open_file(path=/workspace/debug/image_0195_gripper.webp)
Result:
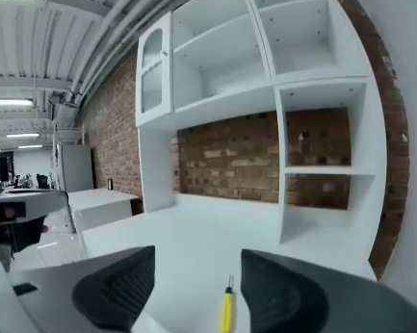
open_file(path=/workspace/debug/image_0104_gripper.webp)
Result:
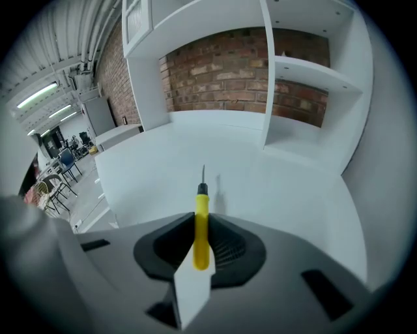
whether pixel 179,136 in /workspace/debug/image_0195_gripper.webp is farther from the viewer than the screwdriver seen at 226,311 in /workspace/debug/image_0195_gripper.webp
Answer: Yes
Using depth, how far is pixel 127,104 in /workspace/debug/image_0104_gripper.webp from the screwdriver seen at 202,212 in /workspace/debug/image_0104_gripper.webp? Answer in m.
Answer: 1.796 metres
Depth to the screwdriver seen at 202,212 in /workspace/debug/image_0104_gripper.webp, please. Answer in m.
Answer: 0.106 metres
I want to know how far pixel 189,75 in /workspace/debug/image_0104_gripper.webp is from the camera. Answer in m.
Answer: 0.521 metres
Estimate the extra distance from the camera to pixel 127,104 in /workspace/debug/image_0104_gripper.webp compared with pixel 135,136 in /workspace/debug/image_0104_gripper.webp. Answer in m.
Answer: 0.562 metres
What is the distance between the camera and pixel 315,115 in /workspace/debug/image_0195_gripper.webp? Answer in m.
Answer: 0.573 metres
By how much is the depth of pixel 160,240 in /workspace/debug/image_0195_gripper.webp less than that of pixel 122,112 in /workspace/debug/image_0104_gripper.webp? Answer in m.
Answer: 0.825 metres
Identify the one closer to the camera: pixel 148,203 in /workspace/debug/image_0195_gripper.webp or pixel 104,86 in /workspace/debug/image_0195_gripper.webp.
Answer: Pixel 148,203 in /workspace/debug/image_0195_gripper.webp
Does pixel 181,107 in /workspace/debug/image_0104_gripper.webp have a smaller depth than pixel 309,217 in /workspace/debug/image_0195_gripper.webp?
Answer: No
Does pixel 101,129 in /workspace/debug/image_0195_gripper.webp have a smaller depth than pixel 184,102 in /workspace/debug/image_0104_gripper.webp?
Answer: No
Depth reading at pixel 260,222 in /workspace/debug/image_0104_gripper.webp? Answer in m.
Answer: 0.118 metres
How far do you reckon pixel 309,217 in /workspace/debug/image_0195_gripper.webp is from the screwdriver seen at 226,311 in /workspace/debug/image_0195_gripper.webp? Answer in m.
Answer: 0.520 metres
